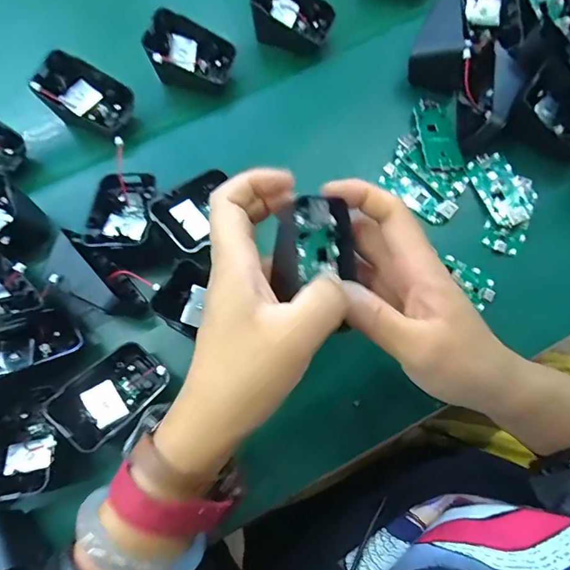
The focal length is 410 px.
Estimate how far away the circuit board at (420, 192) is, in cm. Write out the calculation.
Edge pixels: (382, 167), (452, 218)
Physical size ~ 6.7 cm
Size in the image = sqrt((452 - 382)**2 + (218 - 167)**2) = 87 px
Distance = focal length * physical size / size in the image = 410 * 6.7 / 87 = 31.6 cm
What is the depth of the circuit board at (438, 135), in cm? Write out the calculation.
Edge pixels: (427, 99), (446, 171)
Physical size ~ 6.0 cm
Size in the image = sqrt((446 - 427)**2 + (171 - 99)**2) = 74 px
Distance = focal length * physical size / size in the image = 410 * 6.0 / 74 = 33.2 cm
